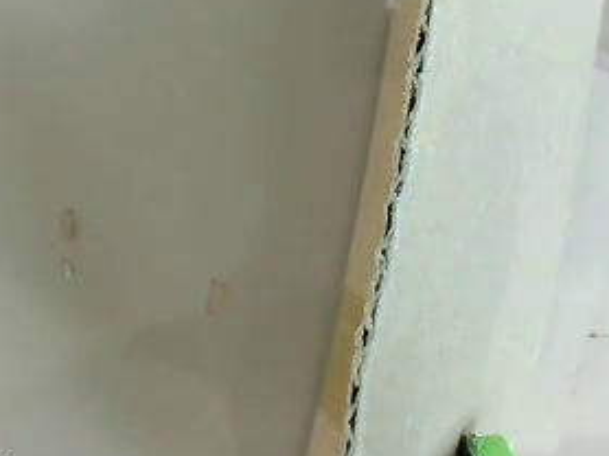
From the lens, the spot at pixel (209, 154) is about 26 cm away.
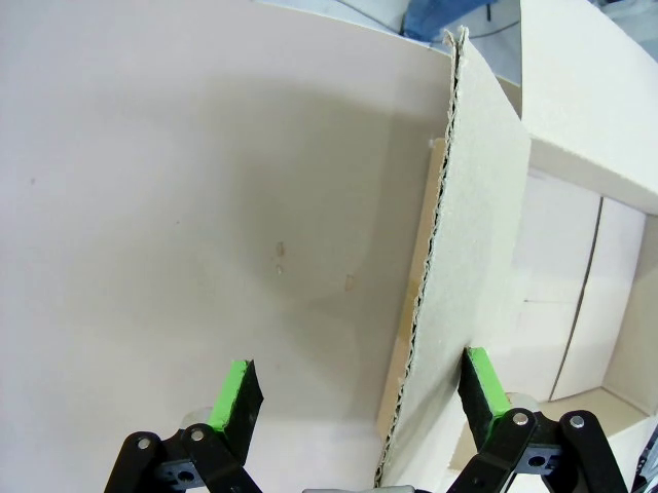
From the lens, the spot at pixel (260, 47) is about 23 cm away.
